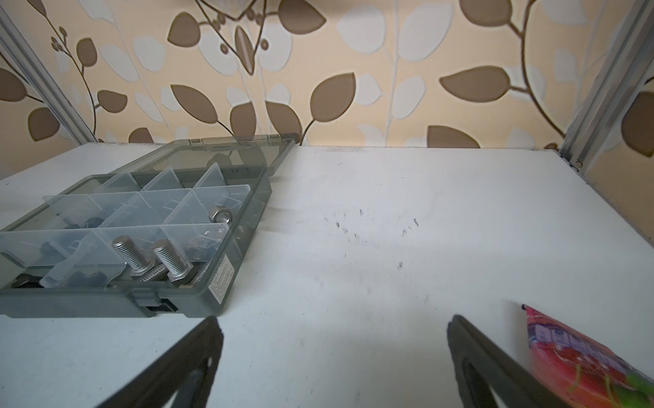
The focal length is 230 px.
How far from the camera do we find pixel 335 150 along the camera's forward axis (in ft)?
1.51

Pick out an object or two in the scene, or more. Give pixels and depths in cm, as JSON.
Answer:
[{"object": "silver nut", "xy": [221, 213], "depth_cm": 28.6}, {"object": "red candy packet", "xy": [580, 356], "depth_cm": 13.0}]

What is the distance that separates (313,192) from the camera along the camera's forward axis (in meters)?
0.35

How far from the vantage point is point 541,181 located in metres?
0.32

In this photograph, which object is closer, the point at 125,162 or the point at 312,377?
the point at 312,377

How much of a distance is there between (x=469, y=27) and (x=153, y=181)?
51.5cm

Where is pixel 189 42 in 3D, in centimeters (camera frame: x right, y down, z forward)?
(-29.4, -30.8, 47.3)

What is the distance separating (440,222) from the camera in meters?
0.28

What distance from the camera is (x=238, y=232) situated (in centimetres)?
24.5

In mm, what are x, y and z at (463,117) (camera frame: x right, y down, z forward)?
(241, -145, 419)

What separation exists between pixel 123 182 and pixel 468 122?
58.3 cm

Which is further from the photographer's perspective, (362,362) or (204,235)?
(204,235)

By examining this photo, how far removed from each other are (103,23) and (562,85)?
2.928ft

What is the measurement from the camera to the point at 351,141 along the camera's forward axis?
498 millimetres

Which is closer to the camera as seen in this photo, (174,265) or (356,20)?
(174,265)

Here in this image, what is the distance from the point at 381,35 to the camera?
38.8 cm

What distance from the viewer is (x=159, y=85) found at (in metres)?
0.54

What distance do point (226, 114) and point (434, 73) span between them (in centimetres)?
44.8
